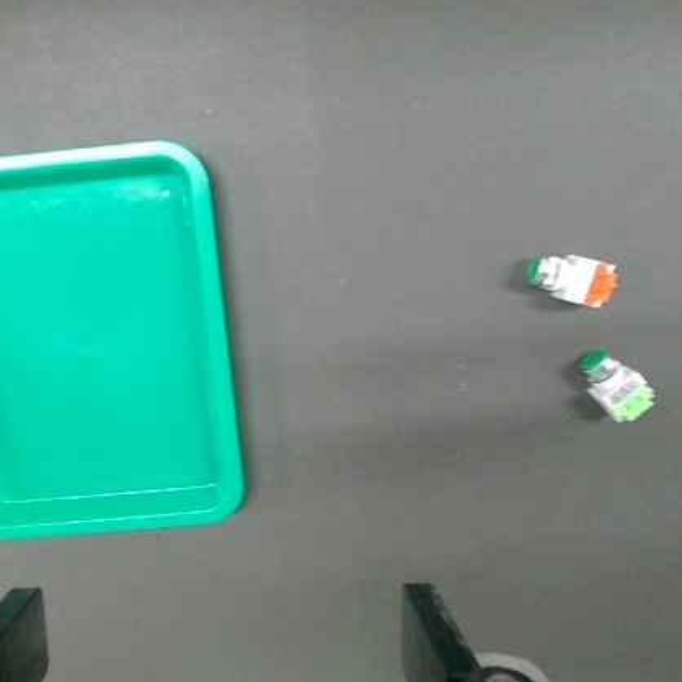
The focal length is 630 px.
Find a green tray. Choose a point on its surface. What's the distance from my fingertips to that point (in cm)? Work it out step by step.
Where the fingertips would meet: at (226, 629), depth ~ 16.4 cm
Green tray: at (59, 276), depth ~ 54.5 cm
Forward = object depth - fingertip depth = 54.5 - 16.4 = 38.1 cm
Right of the fingertips ~ -16.8 cm
Down from the fingertips ~ -16.1 cm
Distance = sqrt(forward**2 + right**2 + down**2) = sqrt(38.1**2 + (-16.8)**2 + (-16.1)**2) = 44.6 cm
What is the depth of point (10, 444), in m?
0.590
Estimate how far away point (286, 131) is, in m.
0.511
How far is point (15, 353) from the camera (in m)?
0.565
